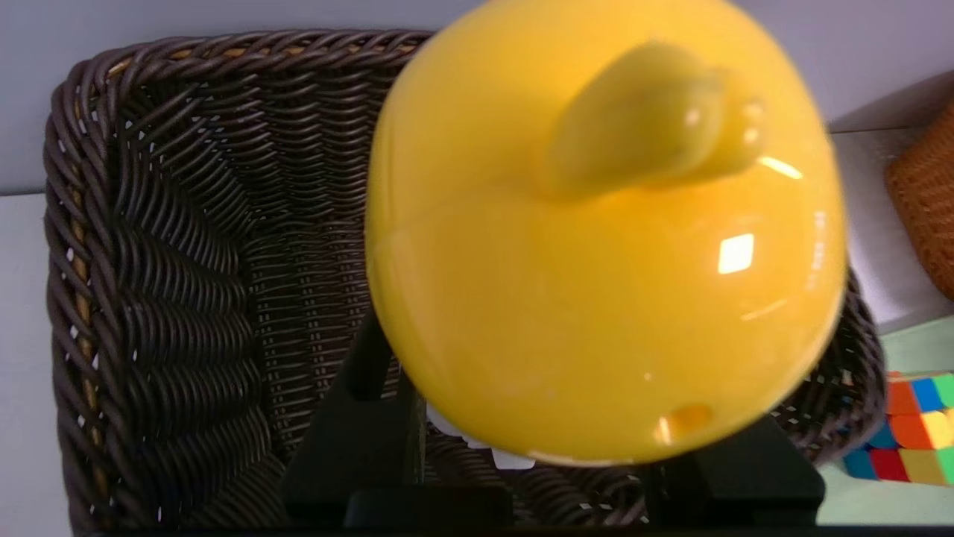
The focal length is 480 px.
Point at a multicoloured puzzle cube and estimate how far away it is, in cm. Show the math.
Location: (909, 452)
Opposite edges: (898, 374), (898, 480)
Span in pixels = 480 - 374 = 106 px
Real span: about 6.1 cm
Distance = focal length * real span / span in pixels = 480 * 6.1 / 106 = 27.6 cm
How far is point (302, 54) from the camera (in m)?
0.171
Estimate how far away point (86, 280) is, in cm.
13.5
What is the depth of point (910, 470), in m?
0.269
